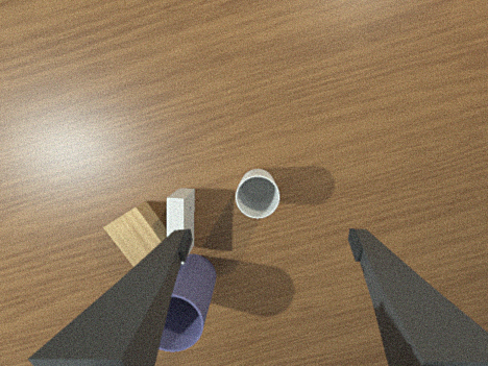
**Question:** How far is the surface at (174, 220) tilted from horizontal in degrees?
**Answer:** approx. 0°

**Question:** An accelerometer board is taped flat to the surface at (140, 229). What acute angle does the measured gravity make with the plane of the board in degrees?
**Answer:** approx. 90°

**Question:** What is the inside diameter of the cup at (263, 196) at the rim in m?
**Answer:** approx. 0.048 meters

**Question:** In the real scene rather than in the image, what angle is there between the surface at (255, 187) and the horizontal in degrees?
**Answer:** approx. 0°

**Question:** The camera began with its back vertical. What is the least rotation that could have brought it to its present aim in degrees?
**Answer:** approx. 79°

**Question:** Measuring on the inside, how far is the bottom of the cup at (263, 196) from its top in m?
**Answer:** approx. 0.067 meters

